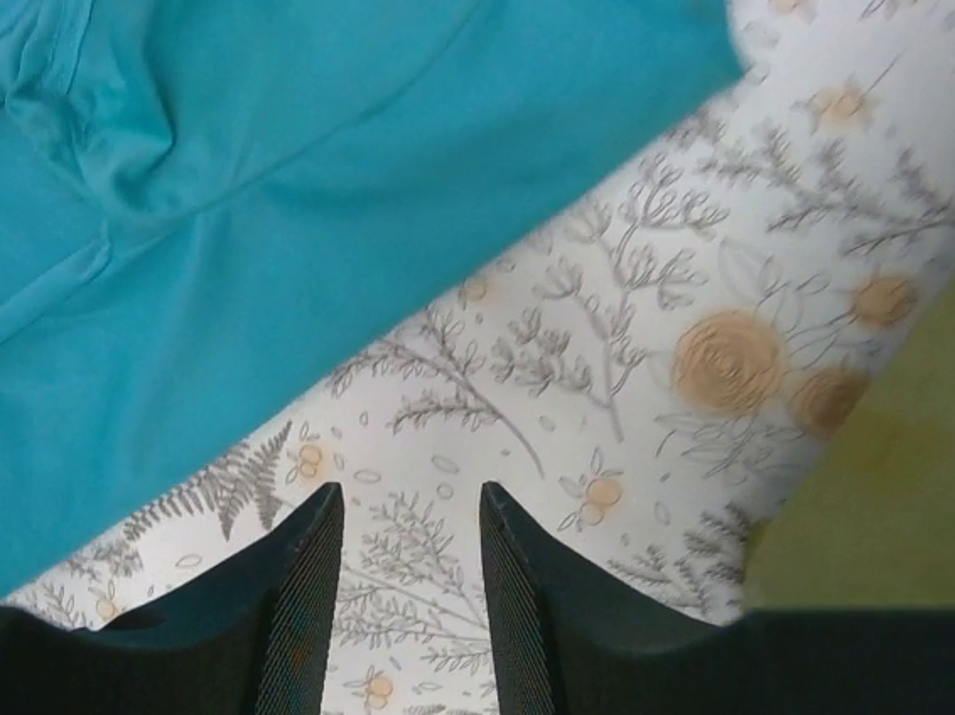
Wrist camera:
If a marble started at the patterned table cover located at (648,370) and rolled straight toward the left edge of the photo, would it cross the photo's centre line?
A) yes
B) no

A)

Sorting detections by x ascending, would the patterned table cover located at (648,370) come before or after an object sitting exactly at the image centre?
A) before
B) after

B)

